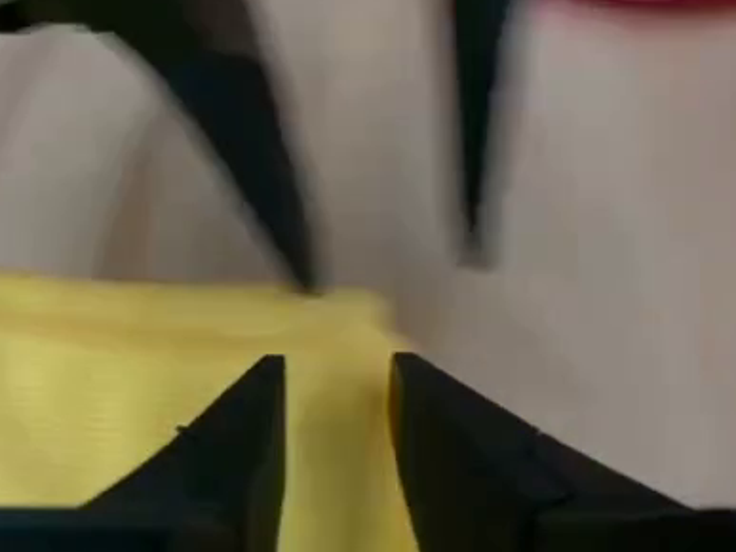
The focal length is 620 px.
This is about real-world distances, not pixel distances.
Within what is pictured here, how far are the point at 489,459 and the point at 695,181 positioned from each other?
144 mm

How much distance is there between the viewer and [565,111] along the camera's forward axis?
195 millimetres

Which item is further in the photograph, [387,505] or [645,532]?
[387,505]

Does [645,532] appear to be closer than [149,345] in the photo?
Yes

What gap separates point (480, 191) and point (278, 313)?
54mm

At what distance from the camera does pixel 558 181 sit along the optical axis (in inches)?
7.09

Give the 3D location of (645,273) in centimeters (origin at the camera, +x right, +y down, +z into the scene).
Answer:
(6.9, -0.1, 16.6)

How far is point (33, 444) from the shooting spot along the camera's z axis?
0.405 ft

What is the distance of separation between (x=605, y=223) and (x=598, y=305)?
2.6 centimetres

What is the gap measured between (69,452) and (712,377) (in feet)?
0.473

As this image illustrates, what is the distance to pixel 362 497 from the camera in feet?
0.413

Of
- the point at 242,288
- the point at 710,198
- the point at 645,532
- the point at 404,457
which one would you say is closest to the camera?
the point at 645,532

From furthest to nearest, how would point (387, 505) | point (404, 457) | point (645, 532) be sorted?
point (387, 505), point (404, 457), point (645, 532)

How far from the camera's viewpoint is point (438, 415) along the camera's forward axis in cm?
8.3

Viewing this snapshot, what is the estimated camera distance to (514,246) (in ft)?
0.549

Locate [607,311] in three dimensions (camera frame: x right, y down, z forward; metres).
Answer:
(0.057, 0.008, 0.159)

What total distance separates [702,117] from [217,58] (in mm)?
153

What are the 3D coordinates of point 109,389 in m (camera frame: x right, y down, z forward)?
(-0.057, 0.025, 0.130)

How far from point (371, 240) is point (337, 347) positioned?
0.115 feet

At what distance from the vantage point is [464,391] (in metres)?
0.092

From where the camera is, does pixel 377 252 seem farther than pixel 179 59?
Yes

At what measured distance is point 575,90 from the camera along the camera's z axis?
0.659ft

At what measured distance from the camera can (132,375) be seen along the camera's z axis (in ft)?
0.434
